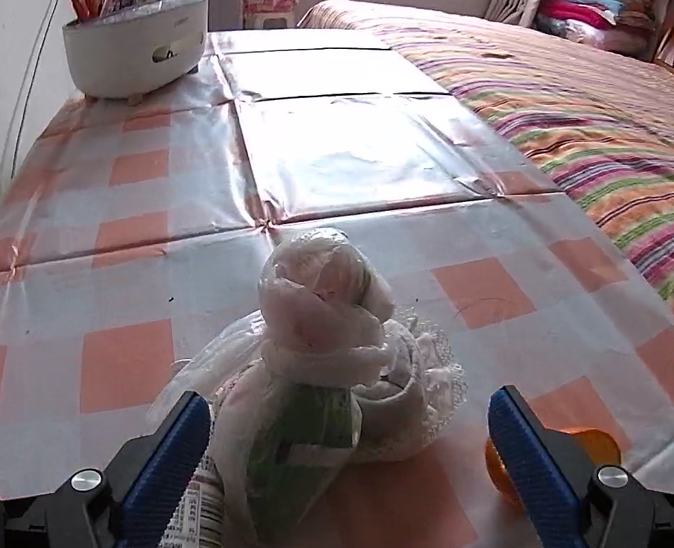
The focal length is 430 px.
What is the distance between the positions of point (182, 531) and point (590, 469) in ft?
0.418

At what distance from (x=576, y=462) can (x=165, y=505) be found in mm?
93

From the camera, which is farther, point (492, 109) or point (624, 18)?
point (624, 18)

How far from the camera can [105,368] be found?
0.202 metres

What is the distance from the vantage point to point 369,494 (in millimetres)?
167

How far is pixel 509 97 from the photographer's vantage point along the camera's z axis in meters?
0.567

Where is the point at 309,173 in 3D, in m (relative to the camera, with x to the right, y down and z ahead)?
(-0.024, -0.086, 0.356)

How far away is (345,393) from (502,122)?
49.9cm

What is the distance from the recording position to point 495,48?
0.834 meters

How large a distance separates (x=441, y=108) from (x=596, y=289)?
32.5 centimetres

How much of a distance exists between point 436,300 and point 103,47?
46.8cm

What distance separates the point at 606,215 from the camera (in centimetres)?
37.2

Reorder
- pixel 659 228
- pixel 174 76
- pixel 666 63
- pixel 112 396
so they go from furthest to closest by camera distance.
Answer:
pixel 666 63 → pixel 174 76 → pixel 659 228 → pixel 112 396

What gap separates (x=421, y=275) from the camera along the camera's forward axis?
273 millimetres

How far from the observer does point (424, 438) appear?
17.6 centimetres

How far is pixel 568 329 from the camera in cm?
24.6

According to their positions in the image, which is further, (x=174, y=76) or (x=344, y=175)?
(x=174, y=76)

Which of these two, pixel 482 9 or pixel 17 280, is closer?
pixel 17 280

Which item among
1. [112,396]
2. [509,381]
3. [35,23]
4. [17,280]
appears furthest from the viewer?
[35,23]

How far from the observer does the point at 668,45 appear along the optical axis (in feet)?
5.227

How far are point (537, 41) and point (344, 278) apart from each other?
1385 mm

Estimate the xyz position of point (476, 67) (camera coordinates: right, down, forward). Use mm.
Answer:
(255, -383, 684)

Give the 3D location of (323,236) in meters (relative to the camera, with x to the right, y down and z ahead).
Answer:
(-0.004, -0.012, 0.134)
